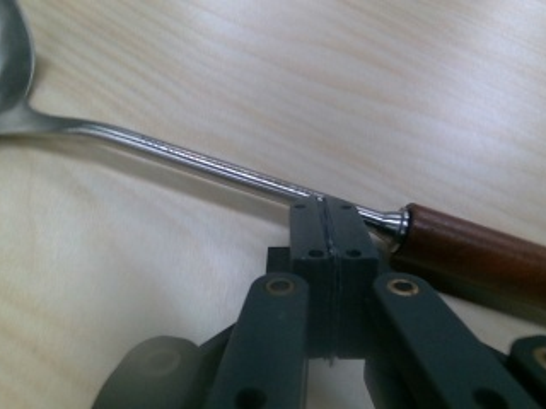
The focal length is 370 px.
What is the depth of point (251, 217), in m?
0.118
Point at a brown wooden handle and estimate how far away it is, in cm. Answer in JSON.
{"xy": [463, 253], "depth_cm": 10.7}
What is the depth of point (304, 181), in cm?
12.7
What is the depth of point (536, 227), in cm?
12.9
